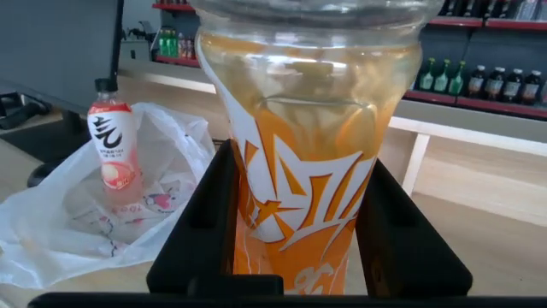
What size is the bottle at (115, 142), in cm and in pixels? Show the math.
Physical span ~ 20.5 cm
Opposite edges: (100, 79), (131, 203)
Span in pixels = sqrt((131 - 100)**2 + (203 - 79)**2) = 128 px
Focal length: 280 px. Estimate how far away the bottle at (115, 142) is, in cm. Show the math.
Distance from the camera = focal length * physical span / span in pixels = 280 * 20.5 / 128 = 44.8 cm
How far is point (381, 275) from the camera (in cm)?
7.8
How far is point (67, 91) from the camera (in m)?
0.592
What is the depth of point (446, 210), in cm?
51.8
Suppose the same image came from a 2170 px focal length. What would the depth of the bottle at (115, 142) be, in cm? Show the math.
Distance from the camera = focal length * physical span / span in pixels = 2170 * 20.5 / 128 = 347.5 cm
